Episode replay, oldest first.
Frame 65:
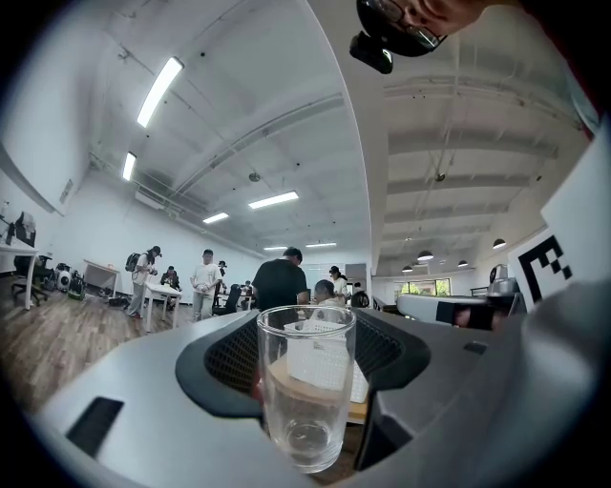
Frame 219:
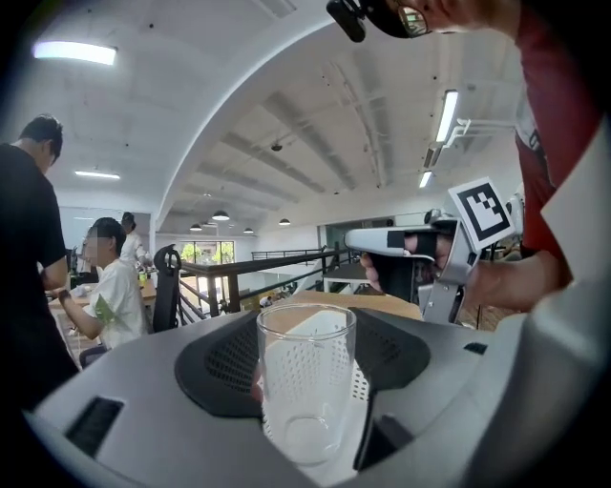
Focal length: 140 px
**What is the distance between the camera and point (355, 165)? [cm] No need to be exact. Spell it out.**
Four hundred forty-eight centimetres.

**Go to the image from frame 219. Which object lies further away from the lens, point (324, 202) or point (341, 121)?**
Point (324, 202).

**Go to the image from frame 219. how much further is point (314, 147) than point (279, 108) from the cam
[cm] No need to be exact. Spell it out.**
One hundred twenty-two centimetres.

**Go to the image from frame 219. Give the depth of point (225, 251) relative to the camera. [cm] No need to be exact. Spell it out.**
Six hundred ninety-eight centimetres.

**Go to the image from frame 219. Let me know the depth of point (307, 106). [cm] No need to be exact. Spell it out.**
Two hundred seventeen centimetres.

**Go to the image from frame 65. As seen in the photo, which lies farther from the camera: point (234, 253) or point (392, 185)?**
Point (234, 253).

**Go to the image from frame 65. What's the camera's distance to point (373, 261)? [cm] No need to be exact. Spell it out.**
Four hundred sixty centimetres.

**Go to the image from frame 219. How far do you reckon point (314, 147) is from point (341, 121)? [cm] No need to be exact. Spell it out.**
Ninety-seven centimetres.

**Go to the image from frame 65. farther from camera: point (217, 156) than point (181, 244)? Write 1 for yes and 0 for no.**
0

